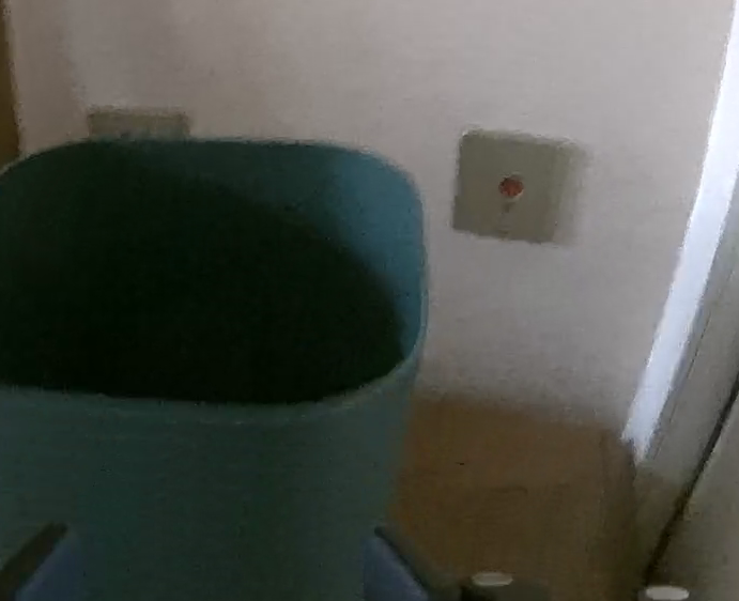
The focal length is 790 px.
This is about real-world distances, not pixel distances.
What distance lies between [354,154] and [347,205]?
2.9 cm

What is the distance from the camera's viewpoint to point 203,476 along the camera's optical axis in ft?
0.85

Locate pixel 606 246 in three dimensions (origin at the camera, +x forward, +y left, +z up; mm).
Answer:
(573, -176, 41)

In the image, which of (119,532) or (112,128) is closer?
(119,532)

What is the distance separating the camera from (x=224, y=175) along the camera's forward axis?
0.42m

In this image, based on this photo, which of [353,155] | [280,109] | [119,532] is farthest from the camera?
[280,109]

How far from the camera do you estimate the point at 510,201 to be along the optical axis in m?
0.56

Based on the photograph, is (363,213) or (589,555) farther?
(589,555)

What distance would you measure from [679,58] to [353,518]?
1.250 ft

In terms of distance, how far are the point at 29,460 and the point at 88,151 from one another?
0.20m

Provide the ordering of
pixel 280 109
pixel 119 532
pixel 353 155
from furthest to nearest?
pixel 280 109, pixel 353 155, pixel 119 532

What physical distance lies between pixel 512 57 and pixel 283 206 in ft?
0.65

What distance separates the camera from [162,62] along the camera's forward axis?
528 millimetres

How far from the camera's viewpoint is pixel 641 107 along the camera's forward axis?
514 mm

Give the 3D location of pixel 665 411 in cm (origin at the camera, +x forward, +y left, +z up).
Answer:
(58.5, -23.1, -8.0)

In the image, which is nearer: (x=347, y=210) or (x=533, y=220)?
(x=347, y=210)

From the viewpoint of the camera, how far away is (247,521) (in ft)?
0.91

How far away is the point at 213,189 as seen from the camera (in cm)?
42.4

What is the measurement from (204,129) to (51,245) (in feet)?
0.61

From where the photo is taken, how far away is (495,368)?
64.0 centimetres

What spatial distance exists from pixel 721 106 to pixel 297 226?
11.98 inches

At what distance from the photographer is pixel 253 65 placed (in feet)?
1.72

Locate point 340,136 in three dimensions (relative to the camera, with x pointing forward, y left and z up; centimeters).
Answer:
(55.0, 1.8, 11.4)
